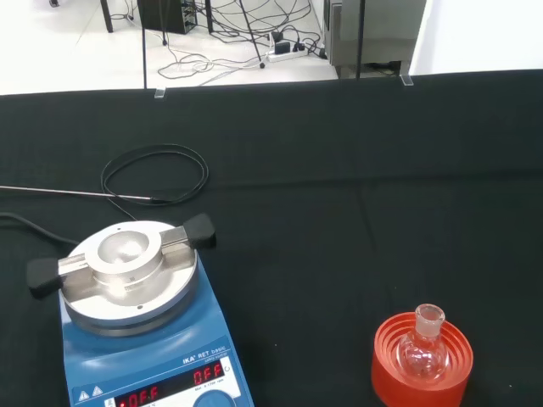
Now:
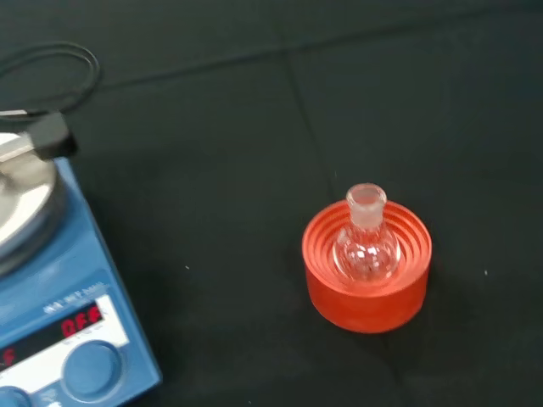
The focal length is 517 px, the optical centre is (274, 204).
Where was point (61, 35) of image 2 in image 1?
[178, 139]
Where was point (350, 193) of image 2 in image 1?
[419, 309]
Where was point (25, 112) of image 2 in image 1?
[150, 199]
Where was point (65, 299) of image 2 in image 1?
[198, 355]
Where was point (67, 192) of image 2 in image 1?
[200, 274]
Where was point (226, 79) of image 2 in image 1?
[309, 195]
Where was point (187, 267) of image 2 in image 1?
[276, 345]
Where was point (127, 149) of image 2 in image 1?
[230, 241]
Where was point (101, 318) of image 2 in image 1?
[222, 374]
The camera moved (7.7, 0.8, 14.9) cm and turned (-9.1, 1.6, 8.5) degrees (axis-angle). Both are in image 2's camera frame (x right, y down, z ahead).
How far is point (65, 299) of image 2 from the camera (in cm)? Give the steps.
Same point in image 1: (198, 355)
Lens distortion: small
Corrected for the turn = (198, 355) rotated by (9.1, -1.6, -8.5) degrees = (203, 280)
Shift in x = 203 - 65 = 138 px
Pixels from centre = 203 - 274 = -71 px
Depth = (focal length * move right - pixels from centre * move ahead) / shift = (517 * 7.7 - (-71) * 14.9) / 138 = (3980.9 - (-1057.9)) / 138 = 5038.8 / 138 = 36.5 cm
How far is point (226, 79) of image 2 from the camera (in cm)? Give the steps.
Same point in image 1: (309, 195)
Lens distortion: small
Corrected for the turn = (309, 195) rotated by (9.1, -1.6, -8.5) degrees = (287, 108)
Shift in x = 287 - 226 = 61 px
Pixels from centre = 287 - 274 = 13 px
Depth = (focal length * move right - pixels from centre * move ahead) / shift = (517 * 7.7 - 13 * 14.9) / 61 = (3980.9 - 193.7) / 61 = 3787.2 / 61 = 62.1 cm
